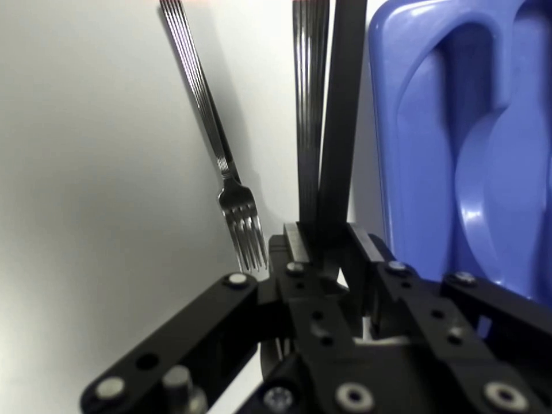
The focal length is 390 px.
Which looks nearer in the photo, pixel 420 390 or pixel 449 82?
pixel 420 390

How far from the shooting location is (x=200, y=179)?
298 mm

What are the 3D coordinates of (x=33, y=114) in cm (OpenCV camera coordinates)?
(-17.8, -6.8, 27.6)

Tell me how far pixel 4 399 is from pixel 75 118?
0.935 ft

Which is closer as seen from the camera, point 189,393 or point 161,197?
point 189,393

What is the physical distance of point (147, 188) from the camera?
0.980ft

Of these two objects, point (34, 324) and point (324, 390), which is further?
point (34, 324)

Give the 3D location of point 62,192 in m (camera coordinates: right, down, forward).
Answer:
(-0.167, -0.011, 0.296)

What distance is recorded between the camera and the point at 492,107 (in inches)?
10.01

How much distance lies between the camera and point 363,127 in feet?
0.96

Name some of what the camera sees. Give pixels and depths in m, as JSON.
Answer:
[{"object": "tray", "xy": [424, 172], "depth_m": 0.303}]

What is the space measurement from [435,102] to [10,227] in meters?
0.34

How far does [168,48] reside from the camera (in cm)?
26.7

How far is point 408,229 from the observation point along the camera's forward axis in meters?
0.32

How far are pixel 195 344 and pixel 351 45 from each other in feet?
0.36

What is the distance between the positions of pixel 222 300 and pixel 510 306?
0.260 ft

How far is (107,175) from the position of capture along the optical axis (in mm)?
294

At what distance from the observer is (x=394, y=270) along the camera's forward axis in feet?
0.41
